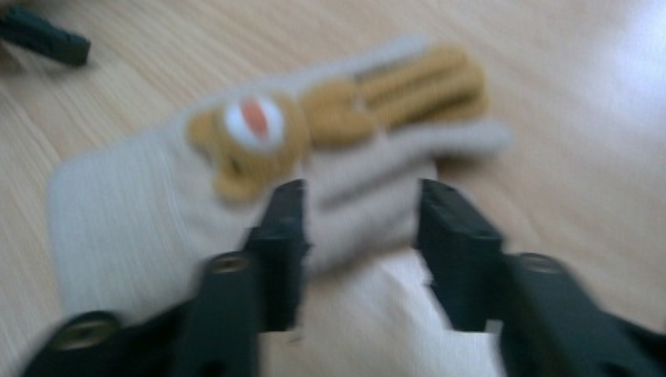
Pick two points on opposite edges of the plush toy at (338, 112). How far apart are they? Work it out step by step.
Actual size ≈ 15.0 cm
Edges: (212, 160), (472, 63)
Size in pixels = √((472 - 212)² + (160 - 63)²) = 278 px
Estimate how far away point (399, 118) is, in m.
0.175
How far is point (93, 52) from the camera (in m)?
0.237
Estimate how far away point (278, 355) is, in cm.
13.5
